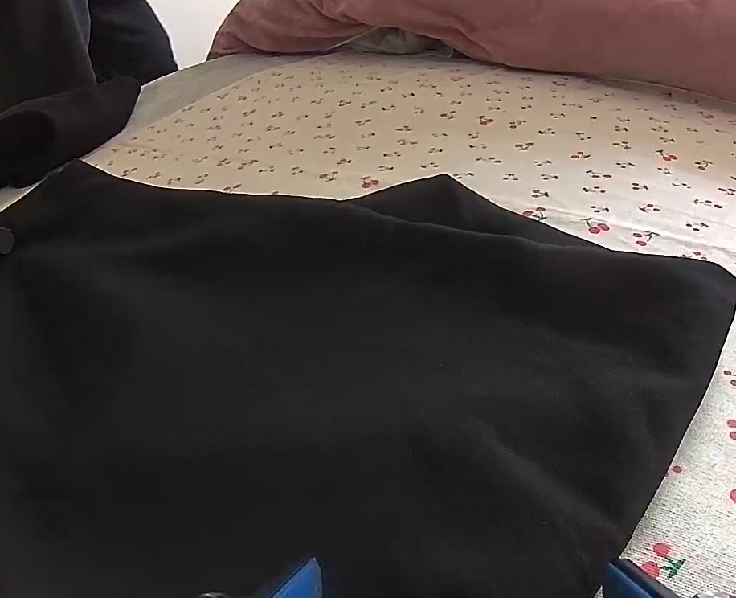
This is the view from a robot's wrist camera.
The surface at <594, 499> lies at a distance from the surface at <160, 382> of about 160 mm.
Of the pair the surface at <437, 76> and the surface at <594, 499>, the one farther out is the surface at <437, 76>.
The distance from the surface at <656, 290> to the surface at <516, 220> is 82 mm.
From where the picture was taken, the surface at <483, 461> is about 176 mm away.
Between the surface at <516, 220> and the surface at <157, 359>, the nearer to the camera turns out to be the surface at <157, 359>.
